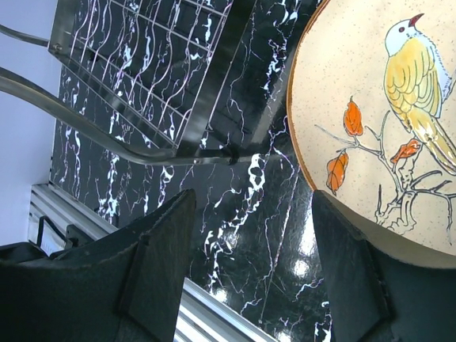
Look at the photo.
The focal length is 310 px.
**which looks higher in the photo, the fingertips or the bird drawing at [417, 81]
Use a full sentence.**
The bird drawing at [417, 81] is higher in the photo.

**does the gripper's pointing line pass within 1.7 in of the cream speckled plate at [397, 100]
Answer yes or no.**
No

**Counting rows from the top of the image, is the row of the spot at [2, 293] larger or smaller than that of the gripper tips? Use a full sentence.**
The row number is larger for the spot at [2, 293].

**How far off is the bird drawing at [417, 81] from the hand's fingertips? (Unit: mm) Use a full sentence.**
From the fingertips, the distance to the bird drawing at [417, 81] comes to 131 mm.

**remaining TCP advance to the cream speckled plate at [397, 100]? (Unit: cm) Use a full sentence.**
The fingertips would draw even with the cream speckled plate at [397, 100] after a forward move of 7.7 cm.

